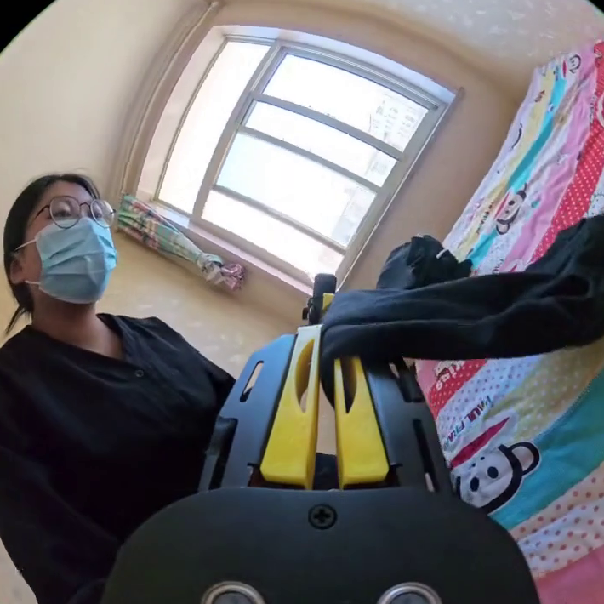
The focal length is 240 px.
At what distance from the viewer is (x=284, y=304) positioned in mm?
1738

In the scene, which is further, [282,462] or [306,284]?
[306,284]

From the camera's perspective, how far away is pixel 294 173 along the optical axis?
162.6cm

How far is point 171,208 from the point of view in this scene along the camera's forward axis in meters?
2.052

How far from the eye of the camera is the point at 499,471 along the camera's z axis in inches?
8.75

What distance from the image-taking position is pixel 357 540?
0.032 metres

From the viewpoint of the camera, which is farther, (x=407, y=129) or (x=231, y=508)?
(x=407, y=129)

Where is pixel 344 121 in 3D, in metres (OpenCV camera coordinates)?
(0.266, -1.262, 1.395)

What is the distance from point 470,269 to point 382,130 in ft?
4.193

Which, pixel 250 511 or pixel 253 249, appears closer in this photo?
pixel 250 511

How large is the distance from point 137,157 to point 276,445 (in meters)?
2.647

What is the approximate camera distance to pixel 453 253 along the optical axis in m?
0.793

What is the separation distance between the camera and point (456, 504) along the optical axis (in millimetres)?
35

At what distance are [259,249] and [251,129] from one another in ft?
3.153

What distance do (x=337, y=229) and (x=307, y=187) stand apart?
0.372 metres

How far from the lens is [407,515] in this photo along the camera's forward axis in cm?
3.5

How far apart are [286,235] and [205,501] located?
181.8 cm

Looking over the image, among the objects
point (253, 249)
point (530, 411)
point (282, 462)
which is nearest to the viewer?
point (282, 462)

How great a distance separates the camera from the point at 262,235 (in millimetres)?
1822

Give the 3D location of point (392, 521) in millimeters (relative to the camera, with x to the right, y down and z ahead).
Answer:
(19, 47, 35)

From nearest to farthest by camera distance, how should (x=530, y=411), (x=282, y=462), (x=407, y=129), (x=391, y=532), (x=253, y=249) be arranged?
(x=391, y=532), (x=282, y=462), (x=530, y=411), (x=407, y=129), (x=253, y=249)

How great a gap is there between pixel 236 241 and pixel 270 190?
18.31 inches

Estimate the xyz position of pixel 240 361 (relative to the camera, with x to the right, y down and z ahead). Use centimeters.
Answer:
(-35.7, 33.4, 130.8)
